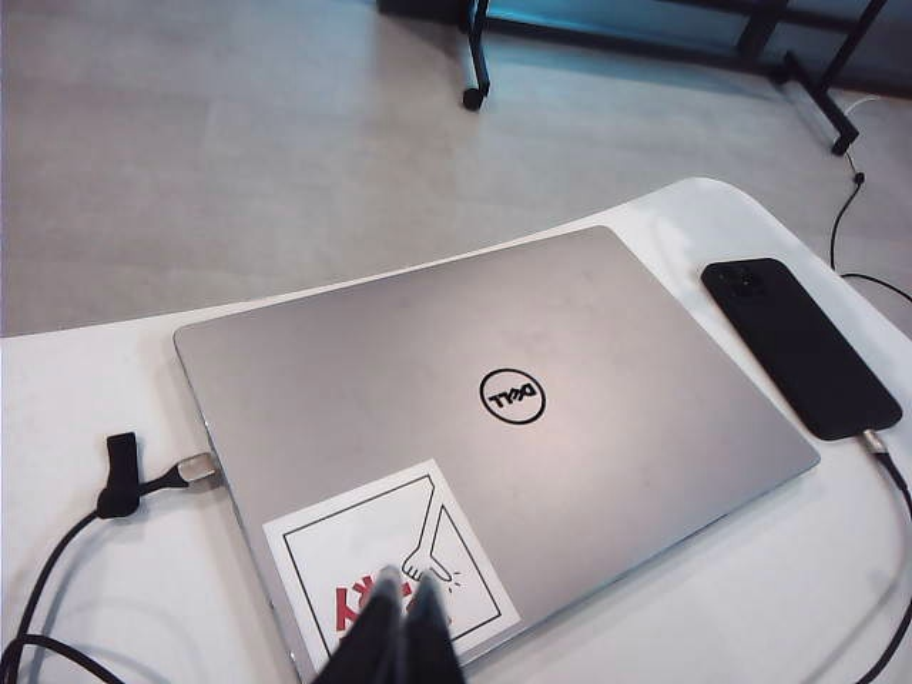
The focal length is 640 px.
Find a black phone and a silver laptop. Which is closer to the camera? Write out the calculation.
Black phone: pixel (828, 384), depth ~ 45.8 cm
Silver laptop: pixel (530, 384), depth ~ 39.0 cm
Depths: 39.0 < 45.8
Answer: silver laptop
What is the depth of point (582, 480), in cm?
35.4
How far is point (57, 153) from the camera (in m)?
1.435
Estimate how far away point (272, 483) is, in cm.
31.7
